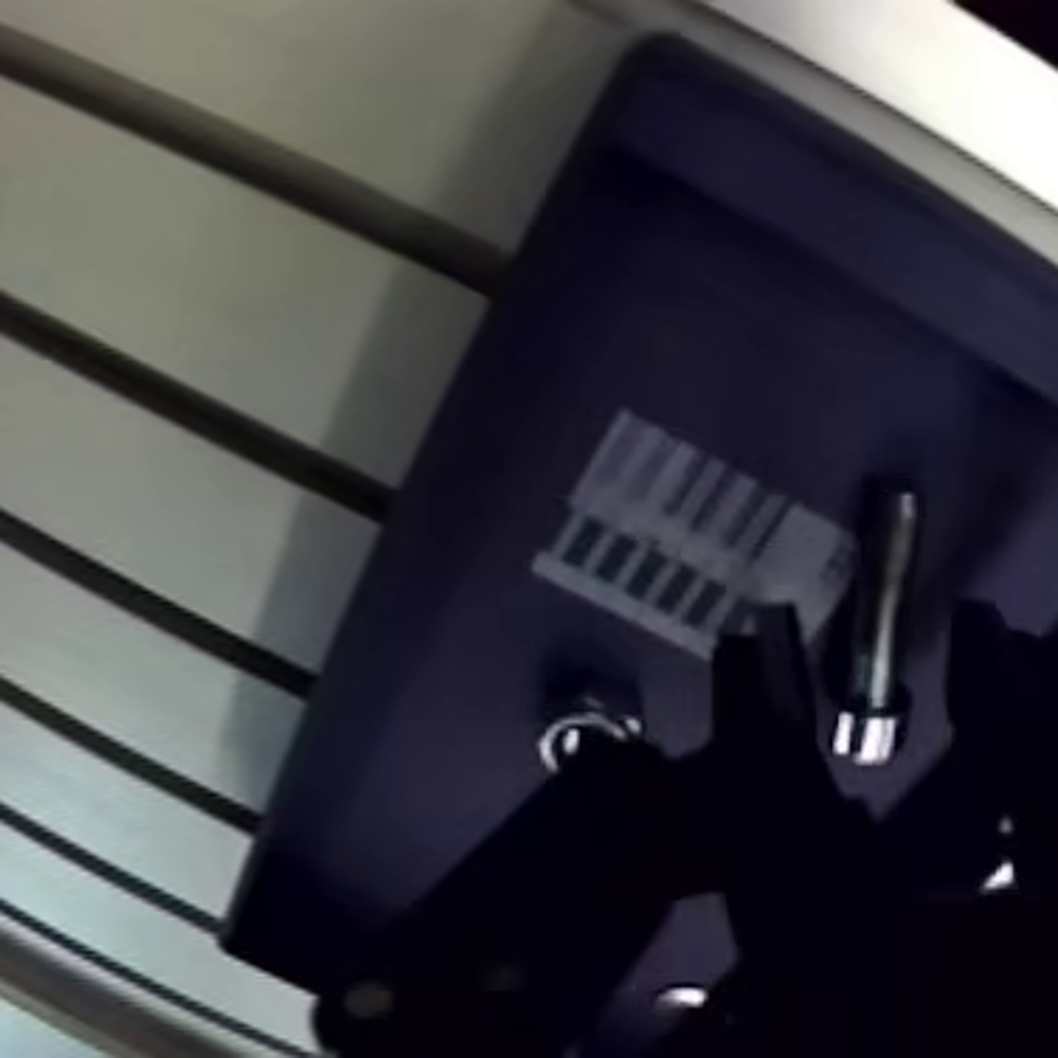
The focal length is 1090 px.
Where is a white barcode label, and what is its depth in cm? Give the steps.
Pixel: (682, 536)
Edge pixels: (573, 488), (820, 623)
Size in pixels = sqrt((820 - 573)^2 + (623 - 488)^2) = 281 px
Physical size ≈ 5.0 cm
Distance = focal length * physical size / size in pixels = 1090 * 5.0 / 281 = 19.4 cm
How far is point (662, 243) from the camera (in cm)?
16.0
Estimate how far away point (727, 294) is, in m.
0.164
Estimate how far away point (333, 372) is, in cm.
18.1
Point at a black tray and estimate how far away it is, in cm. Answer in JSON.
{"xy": [623, 367], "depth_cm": 17.1}
